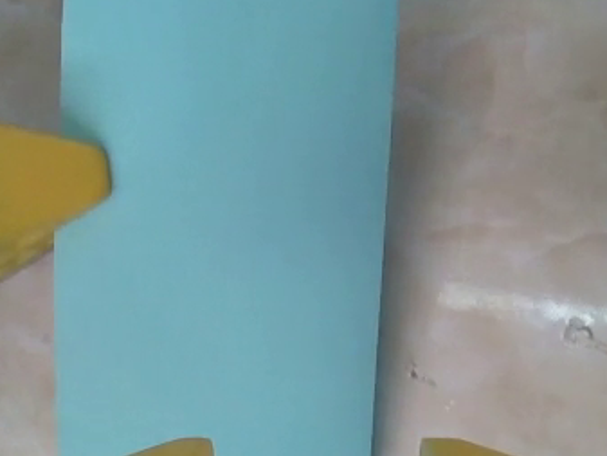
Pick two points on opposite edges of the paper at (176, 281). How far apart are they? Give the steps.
Actual span ~ 8.8 cm
Edges: (57, 278), (379, 288)
Span in pixels = sqrt((379 - 57)**2 + (288 - 278)**2) = 322 px
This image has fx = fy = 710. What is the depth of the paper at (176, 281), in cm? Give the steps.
Distance from the camera = focal length * actual span / span in pixels = 710 * 8.8 / 322 = 19.4 cm
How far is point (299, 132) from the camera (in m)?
0.189
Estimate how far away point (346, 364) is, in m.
0.197
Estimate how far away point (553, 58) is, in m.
0.221
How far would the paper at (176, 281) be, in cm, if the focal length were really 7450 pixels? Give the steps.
Distance from the camera = focal length * actual span / span in pixels = 7450 * 8.8 / 322 = 203.6 cm
